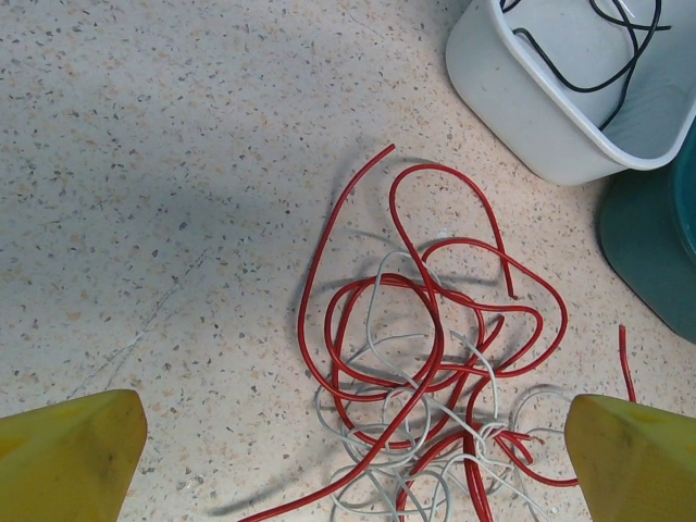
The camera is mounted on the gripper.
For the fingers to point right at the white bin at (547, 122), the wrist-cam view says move up.
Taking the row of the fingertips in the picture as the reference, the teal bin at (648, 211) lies above it.
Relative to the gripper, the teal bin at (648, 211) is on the right.
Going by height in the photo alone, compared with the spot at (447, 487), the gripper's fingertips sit higher.
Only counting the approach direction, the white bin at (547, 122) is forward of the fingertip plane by 19.4 centimetres.
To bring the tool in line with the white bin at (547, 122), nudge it right.
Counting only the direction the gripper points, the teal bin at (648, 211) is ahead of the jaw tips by 18.5 centimetres.
